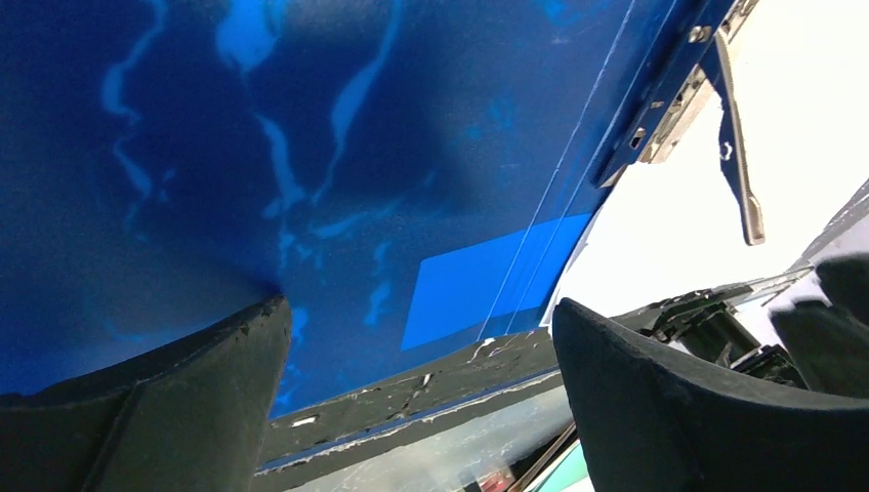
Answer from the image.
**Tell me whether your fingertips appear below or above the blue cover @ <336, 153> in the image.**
Below

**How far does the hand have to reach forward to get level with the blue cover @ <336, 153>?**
~1.2 cm

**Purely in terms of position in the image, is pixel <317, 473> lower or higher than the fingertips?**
Lower

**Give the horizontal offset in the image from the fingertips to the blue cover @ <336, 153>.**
Left 2.1 cm

